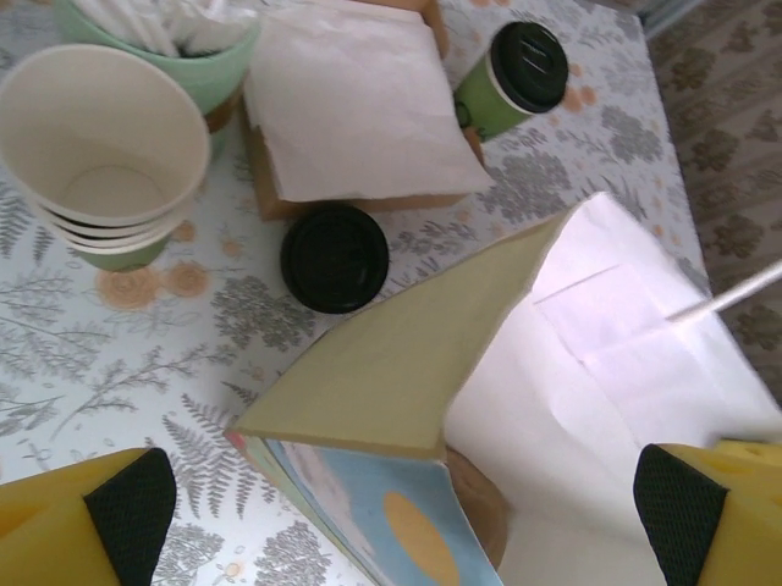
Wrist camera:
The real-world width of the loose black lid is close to 92 millimetres.
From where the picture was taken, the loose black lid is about 404 millimetres away.
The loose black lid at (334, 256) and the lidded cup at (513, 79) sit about 223 millimetres from each other.
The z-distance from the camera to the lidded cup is 419 millimetres.
